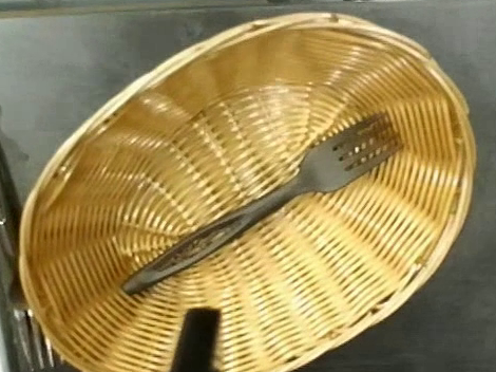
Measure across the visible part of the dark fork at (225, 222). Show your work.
Physical span ≈ 15.5 cm
Edge pixels: (132, 275), (393, 129)
Apparent span = √((393 - 132)² + (275 - 129)²) = 299 px
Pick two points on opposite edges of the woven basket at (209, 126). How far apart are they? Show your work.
Physical span ≈ 22.4 cm
Edge pixels: (42, 333), (451, 80)
Apparent span = √((451 - 42)² + (333 - 80)²) = 481 px
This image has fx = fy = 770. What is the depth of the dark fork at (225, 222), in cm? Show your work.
Distance = focal length · physical span / apparent span = 770 · 15.5 / 299 = 39.9 cm
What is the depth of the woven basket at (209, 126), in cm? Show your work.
Distance = focal length · physical span / apparent span = 770 · 22.4 / 481 = 35.9 cm
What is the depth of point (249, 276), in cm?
42.3
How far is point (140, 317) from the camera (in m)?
0.412
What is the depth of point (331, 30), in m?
0.341
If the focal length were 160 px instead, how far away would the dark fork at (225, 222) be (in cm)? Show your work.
Distance = focal length · physical span / apparent span = 160 · 15.5 / 299 = 8.3 cm
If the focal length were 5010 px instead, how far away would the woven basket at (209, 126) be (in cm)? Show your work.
Distance = focal length · physical span / apparent span = 5010 · 22.4 / 481 = 233.3 cm
